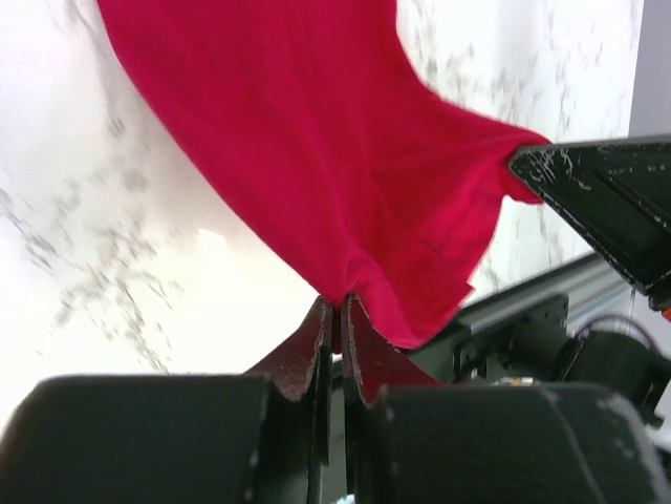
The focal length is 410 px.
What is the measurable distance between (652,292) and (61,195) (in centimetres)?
28.8

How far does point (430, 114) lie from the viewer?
0.775ft

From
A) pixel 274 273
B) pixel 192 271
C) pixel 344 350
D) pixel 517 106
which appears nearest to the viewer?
pixel 344 350

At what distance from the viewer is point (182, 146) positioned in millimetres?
233

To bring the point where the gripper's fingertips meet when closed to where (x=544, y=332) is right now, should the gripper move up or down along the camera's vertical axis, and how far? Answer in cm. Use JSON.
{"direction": "down", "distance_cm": 6.7}

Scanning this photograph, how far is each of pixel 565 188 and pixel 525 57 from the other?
11.03 inches

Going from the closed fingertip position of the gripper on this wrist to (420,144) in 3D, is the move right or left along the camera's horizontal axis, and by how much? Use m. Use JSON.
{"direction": "right", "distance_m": 0.047}

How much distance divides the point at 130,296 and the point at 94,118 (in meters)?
0.10

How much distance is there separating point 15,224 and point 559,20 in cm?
49.7

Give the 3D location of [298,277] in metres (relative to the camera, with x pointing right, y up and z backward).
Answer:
(-0.033, -0.018, -0.315)

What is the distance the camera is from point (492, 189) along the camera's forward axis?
0.21 metres

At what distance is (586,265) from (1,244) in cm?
61.0

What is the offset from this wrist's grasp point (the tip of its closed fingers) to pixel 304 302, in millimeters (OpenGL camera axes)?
(-27, -20, -171)

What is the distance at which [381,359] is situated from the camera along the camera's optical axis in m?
0.09

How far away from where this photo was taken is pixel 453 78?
0.35m

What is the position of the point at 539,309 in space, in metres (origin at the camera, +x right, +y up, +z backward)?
(0.236, -0.066, -0.487)

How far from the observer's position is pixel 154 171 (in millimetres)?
244

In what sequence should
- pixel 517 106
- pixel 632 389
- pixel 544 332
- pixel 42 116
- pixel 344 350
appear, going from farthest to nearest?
pixel 544 332
pixel 517 106
pixel 632 389
pixel 42 116
pixel 344 350

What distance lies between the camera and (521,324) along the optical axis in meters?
0.47

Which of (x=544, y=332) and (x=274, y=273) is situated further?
(x=544, y=332)

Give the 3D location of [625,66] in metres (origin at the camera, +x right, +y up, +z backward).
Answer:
(0.351, 0.231, -0.502)

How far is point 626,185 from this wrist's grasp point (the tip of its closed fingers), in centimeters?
13.2

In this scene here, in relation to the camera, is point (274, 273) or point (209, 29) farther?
point (274, 273)

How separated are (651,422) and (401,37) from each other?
0.38 meters

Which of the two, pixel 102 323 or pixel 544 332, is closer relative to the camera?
pixel 102 323

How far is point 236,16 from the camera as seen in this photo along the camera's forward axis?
23.8 centimetres

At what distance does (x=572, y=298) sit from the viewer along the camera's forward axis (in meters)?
0.55
